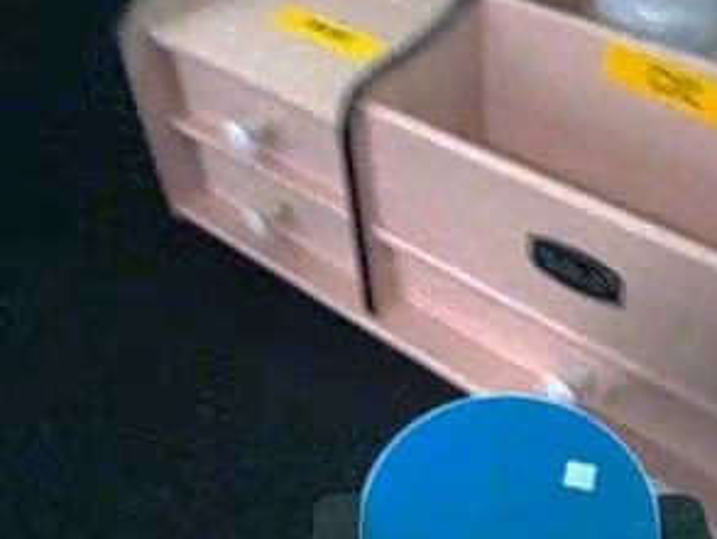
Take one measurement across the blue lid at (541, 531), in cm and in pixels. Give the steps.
Physical size ≈ 4.5 cm
Opposite edges: (360, 531), (659, 531)
Size in the image = 659 - 360 = 299 px
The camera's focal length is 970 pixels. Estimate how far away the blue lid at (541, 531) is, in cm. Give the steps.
Distance = focal length × physical size / size in the image = 970 × 4.5 / 299 = 14.6 cm
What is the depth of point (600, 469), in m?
0.152
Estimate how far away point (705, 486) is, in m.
0.277
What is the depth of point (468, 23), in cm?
31.2
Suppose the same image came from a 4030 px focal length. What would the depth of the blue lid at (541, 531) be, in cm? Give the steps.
Distance = focal length × physical size / size in the image = 4030 × 4.5 / 299 = 60.7 cm
